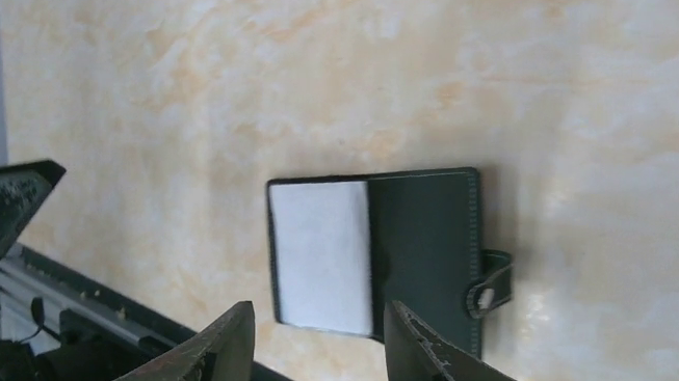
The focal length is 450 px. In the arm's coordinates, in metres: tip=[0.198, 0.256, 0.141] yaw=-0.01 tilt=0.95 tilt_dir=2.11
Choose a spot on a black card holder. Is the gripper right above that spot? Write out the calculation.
Black card holder: at (436, 272)
Where the gripper would land: (446, 268)
Error right in the picture ~ -0.006 m
Error up in the picture ~ -0.003 m
Picture right, in the arm's axes = (cos(yaw), sin(yaw)) = (cos(-0.01), sin(-0.01)) = (1.000, -0.010)
Picture up, in the arm's axes = (-sin(yaw), cos(yaw)) = (0.010, 1.000)
Move = error right * picture right + error up * picture up = -0.006 * (1.000, -0.010) + (-0.003) * (0.010, 1.000) = (-0.006, -0.003) m
New position = tip + move = (0.198, 0.256) + (-0.006, -0.003) = (0.192, 0.253) m
Distance to move = sqrt((-0.006)**2 + (-0.003)**2) = 0.007 m
Lined up (within 0.02 m)? 0.007 < 0.02, so yes
